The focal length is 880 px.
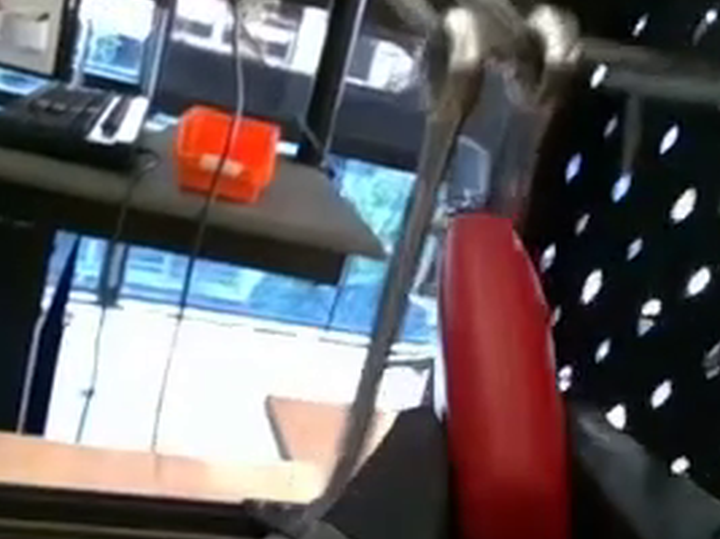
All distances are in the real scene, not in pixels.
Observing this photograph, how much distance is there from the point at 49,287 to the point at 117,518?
0.356 metres

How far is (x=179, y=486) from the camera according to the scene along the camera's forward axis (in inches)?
28.41

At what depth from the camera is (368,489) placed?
80mm

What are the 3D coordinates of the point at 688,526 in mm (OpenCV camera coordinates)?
(27, 21, 70)

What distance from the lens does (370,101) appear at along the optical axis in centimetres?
330.8

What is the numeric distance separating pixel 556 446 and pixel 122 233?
0.852 m

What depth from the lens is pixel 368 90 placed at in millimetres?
3290

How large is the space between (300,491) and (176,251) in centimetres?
29.8

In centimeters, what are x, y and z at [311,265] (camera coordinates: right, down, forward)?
(-5.0, -0.4, 95.0)

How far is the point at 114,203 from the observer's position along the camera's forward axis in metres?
0.886

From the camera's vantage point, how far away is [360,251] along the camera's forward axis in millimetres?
959

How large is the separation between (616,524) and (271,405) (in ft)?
3.703

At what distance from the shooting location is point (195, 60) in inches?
123.70

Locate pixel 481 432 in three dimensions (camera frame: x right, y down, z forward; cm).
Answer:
(1.2, 1.6, 8.7)

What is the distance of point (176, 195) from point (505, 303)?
2.811 feet

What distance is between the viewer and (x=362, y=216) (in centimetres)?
107.7

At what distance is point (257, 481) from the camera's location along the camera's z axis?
761mm
